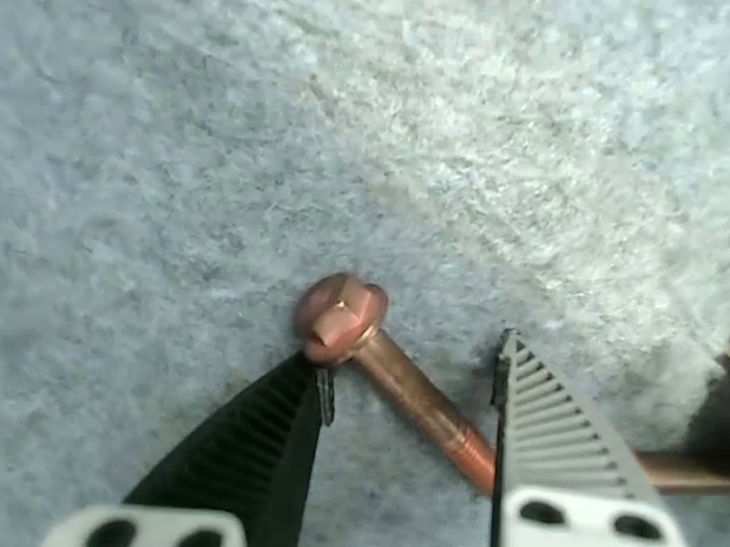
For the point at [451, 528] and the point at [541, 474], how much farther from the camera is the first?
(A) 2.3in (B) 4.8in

A

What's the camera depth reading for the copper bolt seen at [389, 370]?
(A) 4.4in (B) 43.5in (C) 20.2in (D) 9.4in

A

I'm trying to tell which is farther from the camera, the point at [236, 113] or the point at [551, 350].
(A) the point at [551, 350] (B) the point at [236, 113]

A

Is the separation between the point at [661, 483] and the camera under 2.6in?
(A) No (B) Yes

A

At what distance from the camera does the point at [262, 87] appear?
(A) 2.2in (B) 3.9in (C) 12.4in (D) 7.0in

B

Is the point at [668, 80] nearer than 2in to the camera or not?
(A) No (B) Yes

A

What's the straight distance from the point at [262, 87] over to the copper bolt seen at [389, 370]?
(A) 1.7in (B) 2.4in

B

